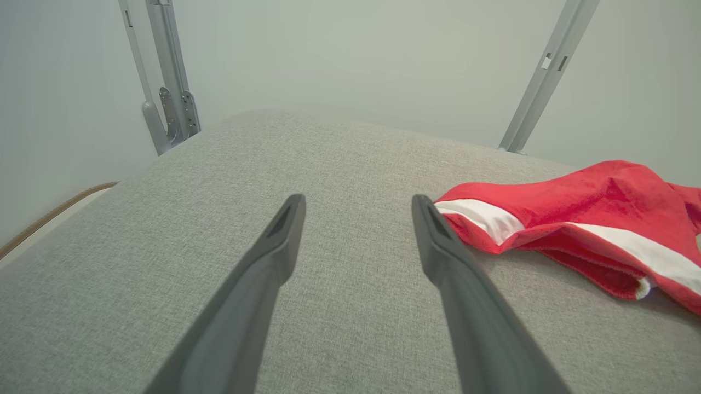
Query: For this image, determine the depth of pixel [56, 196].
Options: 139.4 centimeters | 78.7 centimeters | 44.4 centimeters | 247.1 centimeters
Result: 44.4 centimeters
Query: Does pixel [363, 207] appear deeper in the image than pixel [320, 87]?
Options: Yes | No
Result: No
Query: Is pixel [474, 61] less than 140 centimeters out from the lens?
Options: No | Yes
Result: Yes
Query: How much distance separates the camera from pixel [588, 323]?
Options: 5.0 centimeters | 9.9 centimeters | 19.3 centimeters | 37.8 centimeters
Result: 19.3 centimeters
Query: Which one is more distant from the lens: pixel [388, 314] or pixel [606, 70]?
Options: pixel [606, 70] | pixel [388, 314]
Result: pixel [606, 70]
